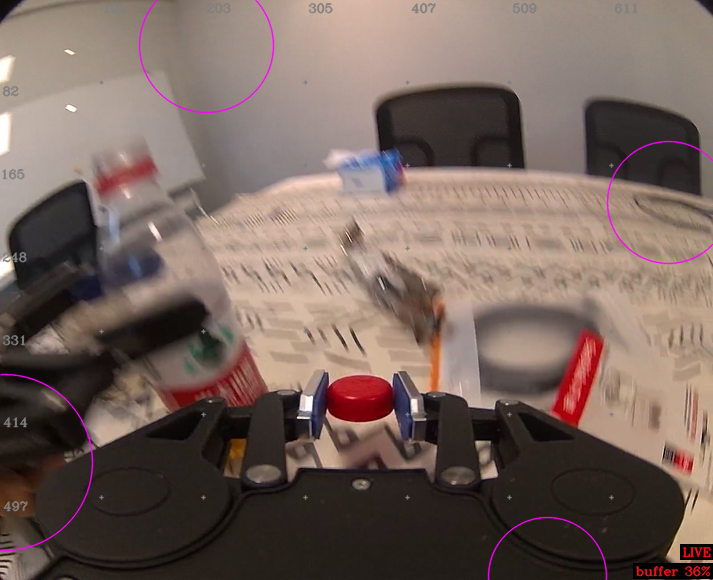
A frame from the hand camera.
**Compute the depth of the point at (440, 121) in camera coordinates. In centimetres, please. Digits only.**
83.3

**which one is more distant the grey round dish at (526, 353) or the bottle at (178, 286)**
grey round dish

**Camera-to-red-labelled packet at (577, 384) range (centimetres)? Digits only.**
15.3

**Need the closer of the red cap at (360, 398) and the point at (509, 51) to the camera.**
red cap at (360, 398)

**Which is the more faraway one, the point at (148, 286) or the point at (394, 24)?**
point at (394, 24)

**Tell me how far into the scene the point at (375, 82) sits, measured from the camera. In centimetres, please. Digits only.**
136.6

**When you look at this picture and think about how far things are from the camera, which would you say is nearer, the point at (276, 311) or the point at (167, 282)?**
point at (167, 282)

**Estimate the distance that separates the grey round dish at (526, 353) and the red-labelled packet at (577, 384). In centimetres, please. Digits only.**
4.8

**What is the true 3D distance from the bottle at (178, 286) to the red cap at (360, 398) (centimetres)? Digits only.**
8.5

